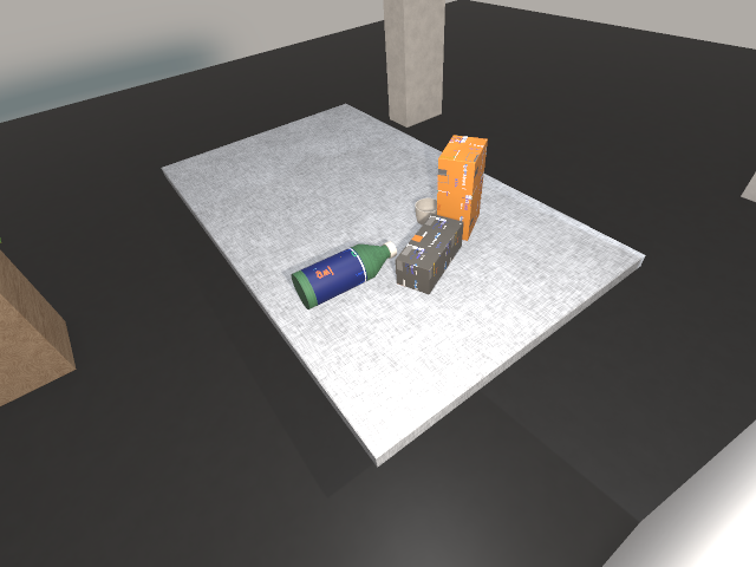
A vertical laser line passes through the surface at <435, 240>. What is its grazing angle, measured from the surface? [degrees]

90

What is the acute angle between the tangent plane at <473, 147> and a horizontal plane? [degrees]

0

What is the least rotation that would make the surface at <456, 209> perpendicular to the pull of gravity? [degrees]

90

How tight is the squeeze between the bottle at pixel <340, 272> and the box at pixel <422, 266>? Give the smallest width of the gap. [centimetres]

2.0

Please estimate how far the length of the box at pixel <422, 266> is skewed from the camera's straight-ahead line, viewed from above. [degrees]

34

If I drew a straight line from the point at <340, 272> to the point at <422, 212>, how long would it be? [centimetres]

24.4

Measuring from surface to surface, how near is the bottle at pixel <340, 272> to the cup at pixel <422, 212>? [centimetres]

11.8

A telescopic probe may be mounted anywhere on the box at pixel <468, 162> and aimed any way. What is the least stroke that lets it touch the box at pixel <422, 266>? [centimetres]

1.2

